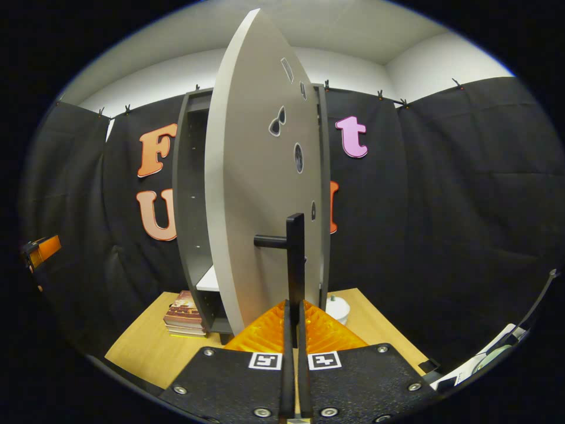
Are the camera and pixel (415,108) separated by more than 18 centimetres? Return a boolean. true
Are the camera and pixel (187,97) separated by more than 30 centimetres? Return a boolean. false
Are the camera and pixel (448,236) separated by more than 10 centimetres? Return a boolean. true
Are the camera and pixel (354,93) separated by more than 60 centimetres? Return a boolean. false
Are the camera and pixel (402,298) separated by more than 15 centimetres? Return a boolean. true
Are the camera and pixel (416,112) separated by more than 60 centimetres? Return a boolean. false
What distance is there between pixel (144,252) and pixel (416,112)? 71.9 centimetres
